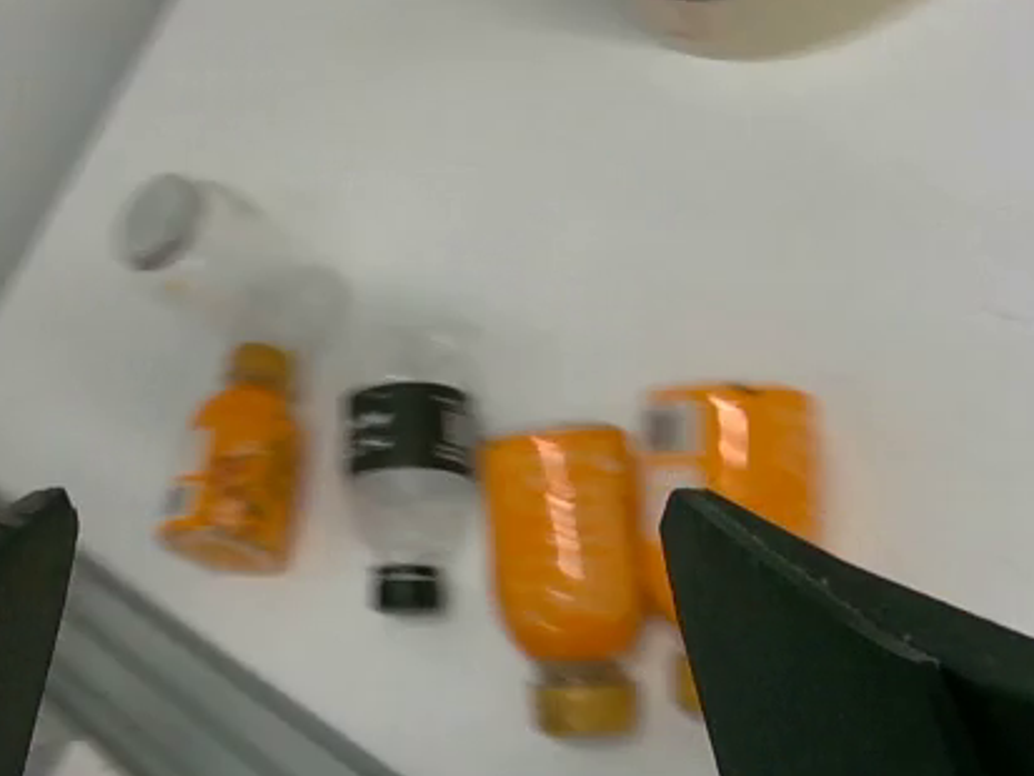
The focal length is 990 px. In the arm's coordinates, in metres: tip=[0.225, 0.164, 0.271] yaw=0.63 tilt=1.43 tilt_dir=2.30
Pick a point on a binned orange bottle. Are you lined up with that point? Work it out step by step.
Binned orange bottle: pixel (557, 486)
Going straight down, the gripper lands at: (824, 765)
Error right in the picture ≈ -0.061 m
Error up in the picture ≈ 0.099 m
Picture right, in the arm's axes = (cos(yaw), sin(yaw)) = (cos(0.63), sin(0.63)) = (0.808, 0.589)
Picture up, in the arm's axes = (-sin(yaw), cos(yaw)) = (-0.589, 0.808)
Move = error right × picture right + error up × picture up = -0.061 × (0.808, 0.589) + 0.099 × (-0.589, 0.808) = (-0.108, 0.044) m
Target = tip + move = (0.225, 0.164) + (-0.108, 0.044) = (0.117, 0.208) m
Distance to move = √((-0.108)² + 0.044²) = 0.117 m
Lined up (within 0.02 m)? 0.117 ≥ 0.02, so no
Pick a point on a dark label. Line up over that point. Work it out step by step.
Dark label: pixel (401, 424)
Going straight down, the gripper lands at: (824, 765)
Error right in the picture ≈ -0.138 m
Error up in the picture ≈ 0.155 m
Picture right, in the arm's axes = (cos(yaw), sin(yaw)) = (cos(0.63), sin(0.63)) = (0.808, 0.589)
Picture up, in the arm's axes = (-sin(yaw), cos(yaw)) = (-0.589, 0.808)
Move = error right × picture right + error up × picture up = -0.138 × (0.808, 0.589) + 0.155 × (-0.589, 0.808) = (-0.203, 0.044) m
Target = tip + move = (0.225, 0.164) + (-0.203, 0.044) = (0.022, 0.208) m
Distance to move = √((-0.203)² + 0.044²) = 0.208 m
Lined up before moving (within 0.02 m)? 0.208 ≥ 0.02, so no
